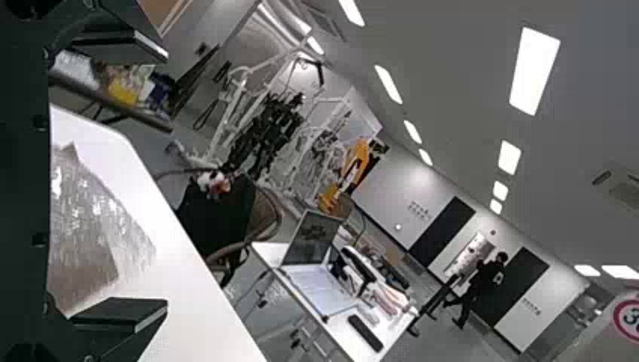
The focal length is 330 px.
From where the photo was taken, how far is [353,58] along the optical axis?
6081 mm

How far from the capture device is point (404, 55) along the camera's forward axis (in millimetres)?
4398

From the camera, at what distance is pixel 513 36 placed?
8.522ft

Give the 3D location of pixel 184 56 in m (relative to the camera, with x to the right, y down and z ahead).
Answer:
(-2.308, -2.028, 5.365)

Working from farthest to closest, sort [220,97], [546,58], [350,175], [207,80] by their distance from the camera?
[350,175], [207,80], [220,97], [546,58]

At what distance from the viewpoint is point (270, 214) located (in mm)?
1680

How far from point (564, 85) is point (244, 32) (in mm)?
3898

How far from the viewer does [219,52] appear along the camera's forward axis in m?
4.485

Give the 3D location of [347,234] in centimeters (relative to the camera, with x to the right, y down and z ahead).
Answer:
(10.8, 26.2, 156.1)

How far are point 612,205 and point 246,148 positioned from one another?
4.249m

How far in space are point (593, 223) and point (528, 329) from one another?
459.9 cm

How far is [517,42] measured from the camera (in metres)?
2.613

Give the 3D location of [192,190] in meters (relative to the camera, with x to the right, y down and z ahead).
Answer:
(-0.611, 0.052, 1.507)

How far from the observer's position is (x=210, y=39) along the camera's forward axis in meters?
5.338

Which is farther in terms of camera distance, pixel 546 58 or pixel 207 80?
pixel 207 80

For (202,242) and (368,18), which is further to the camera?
(368,18)

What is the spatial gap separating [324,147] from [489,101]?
6.746 feet

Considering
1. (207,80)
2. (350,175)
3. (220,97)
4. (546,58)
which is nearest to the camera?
(546,58)

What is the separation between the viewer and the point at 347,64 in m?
6.627

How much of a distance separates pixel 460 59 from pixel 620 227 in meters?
3.090

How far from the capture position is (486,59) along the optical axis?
3.146m

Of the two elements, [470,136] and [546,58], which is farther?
[470,136]

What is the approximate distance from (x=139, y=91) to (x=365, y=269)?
132.3cm
